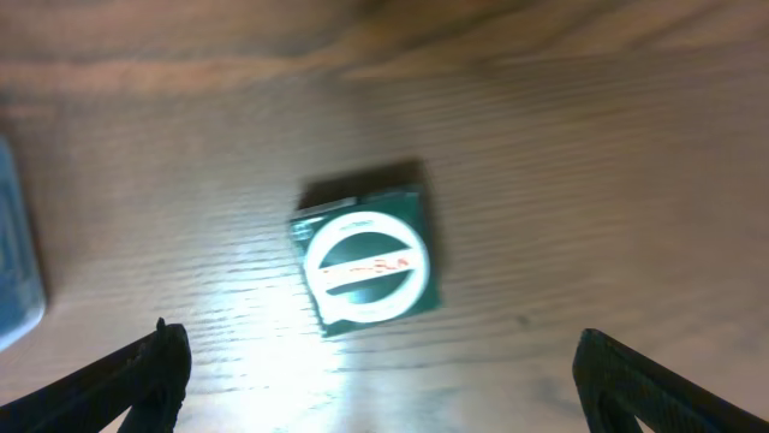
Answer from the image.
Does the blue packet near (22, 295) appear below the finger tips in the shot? No.
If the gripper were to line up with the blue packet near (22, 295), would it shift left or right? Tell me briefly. Confirmed: left.
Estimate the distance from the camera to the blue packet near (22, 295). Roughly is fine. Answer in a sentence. The camera is 20 centimeters from the blue packet near (22, 295).
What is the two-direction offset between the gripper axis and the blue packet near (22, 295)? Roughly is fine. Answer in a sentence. The in-plane displacement from the gripper axis to the blue packet near (22, 295) amounts to 19 centimeters left and 5 centimeters down.
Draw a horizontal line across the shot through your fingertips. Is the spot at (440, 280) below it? No.
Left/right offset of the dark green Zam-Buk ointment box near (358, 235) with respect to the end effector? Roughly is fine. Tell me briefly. 1 centimeter to the left or so.
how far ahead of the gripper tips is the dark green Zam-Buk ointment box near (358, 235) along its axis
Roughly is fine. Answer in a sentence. I'd say 9 centimeters.
